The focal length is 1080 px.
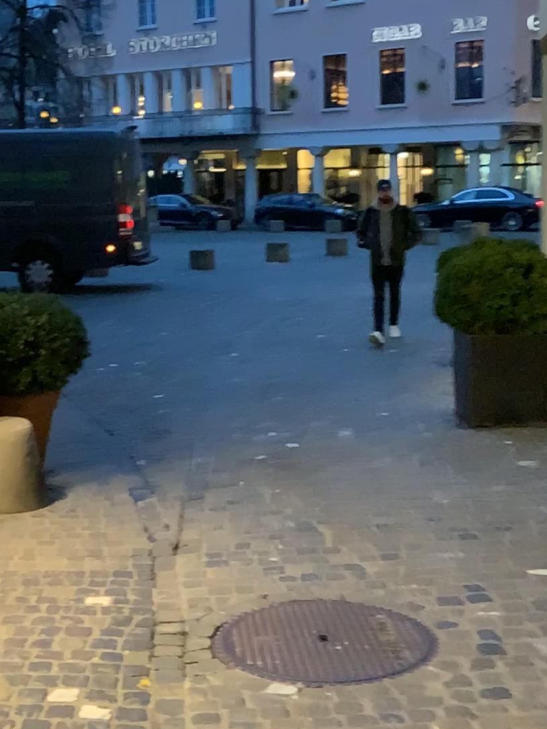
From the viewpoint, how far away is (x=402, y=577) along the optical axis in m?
4.22

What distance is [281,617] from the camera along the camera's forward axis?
3832 mm

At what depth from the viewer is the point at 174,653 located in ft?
11.6

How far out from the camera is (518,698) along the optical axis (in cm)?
315

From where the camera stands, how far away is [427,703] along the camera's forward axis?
315cm

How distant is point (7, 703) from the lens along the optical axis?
10.3ft

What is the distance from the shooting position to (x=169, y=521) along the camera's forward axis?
4956 mm
